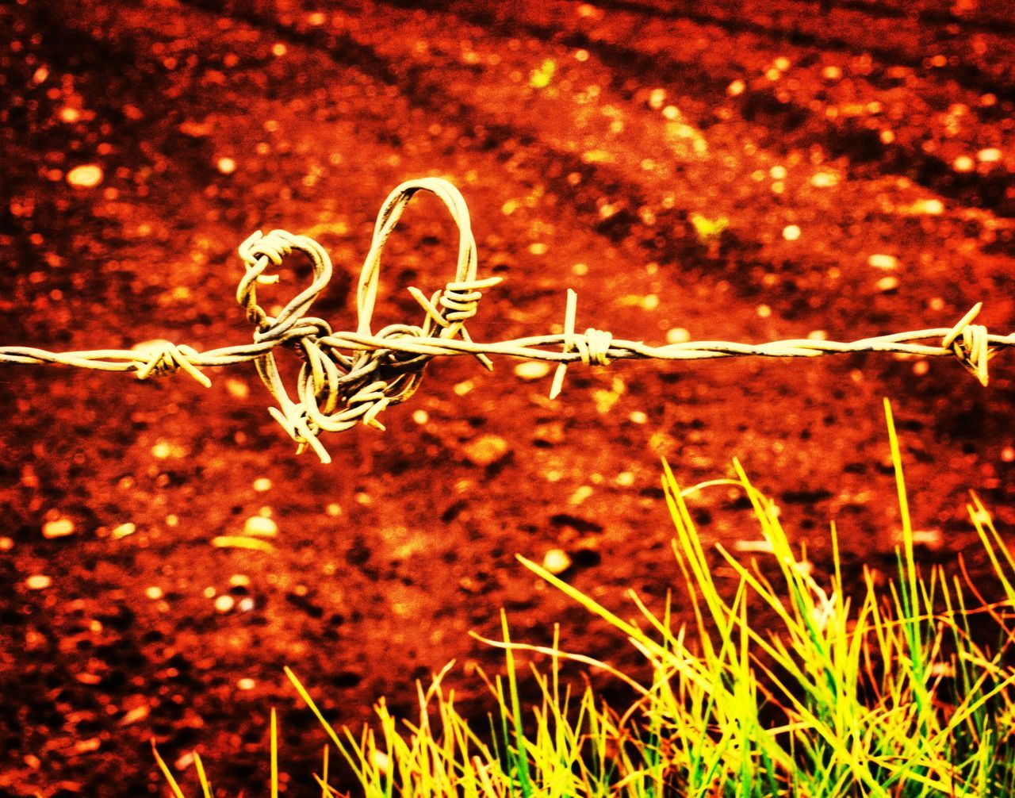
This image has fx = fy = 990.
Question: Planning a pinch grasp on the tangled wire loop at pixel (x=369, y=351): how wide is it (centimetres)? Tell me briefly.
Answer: The tangled wire loop at pixel (x=369, y=351) measures 8.0 centimeters across.

